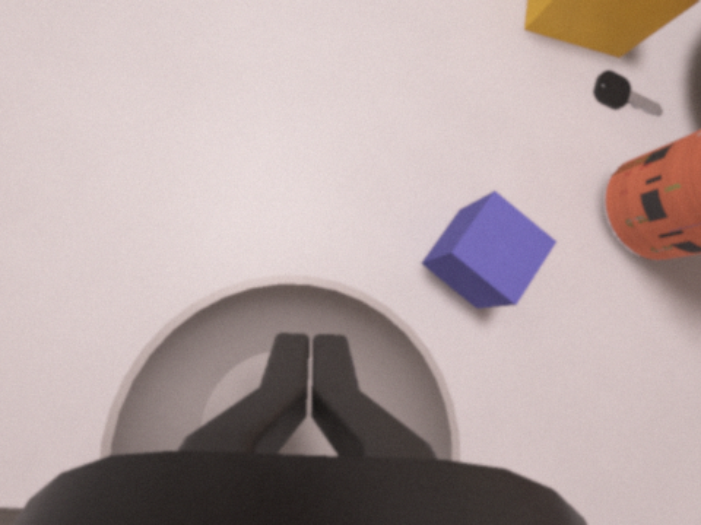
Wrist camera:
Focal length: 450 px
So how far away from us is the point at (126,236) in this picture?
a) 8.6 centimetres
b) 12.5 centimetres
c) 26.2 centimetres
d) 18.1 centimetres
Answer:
d)
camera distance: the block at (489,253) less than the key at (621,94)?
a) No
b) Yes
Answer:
b)
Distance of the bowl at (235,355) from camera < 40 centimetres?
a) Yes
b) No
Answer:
a)
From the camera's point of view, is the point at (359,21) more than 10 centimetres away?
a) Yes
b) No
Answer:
a)
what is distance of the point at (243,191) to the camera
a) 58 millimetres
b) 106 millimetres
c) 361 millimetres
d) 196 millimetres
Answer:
d)
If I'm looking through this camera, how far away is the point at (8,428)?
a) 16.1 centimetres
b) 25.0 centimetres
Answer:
a)
